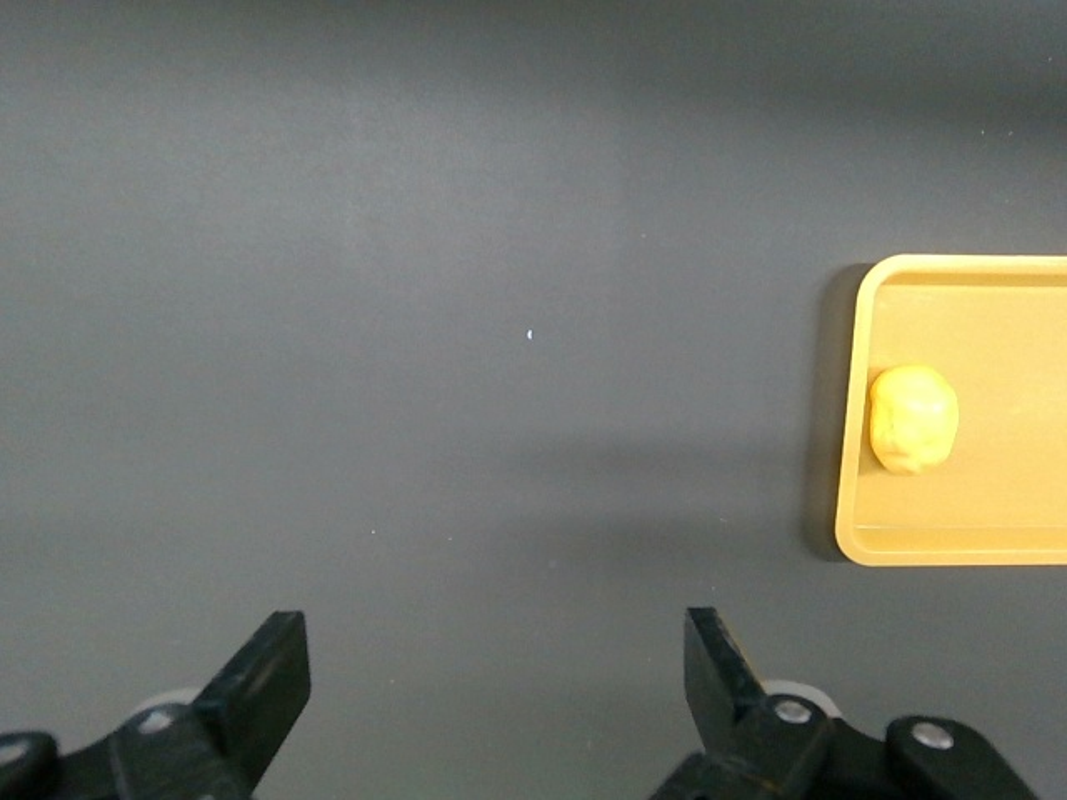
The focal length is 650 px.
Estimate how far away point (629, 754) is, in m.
0.61
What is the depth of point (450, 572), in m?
0.58
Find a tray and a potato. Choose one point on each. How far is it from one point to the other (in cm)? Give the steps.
Tray: pixel (1001, 544), depth ≈ 57.0 cm
Potato: pixel (912, 419), depth ≈ 50.7 cm
Difference in the image plane ≈ 16.2 cm
Depth difference = 57.0 - 50.7 = 6.3 cm
Distance = √(difference in the image plane² + depth difference²) = √(16.2² + 6.3²) = 17.4 cm
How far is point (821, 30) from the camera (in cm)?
50.7
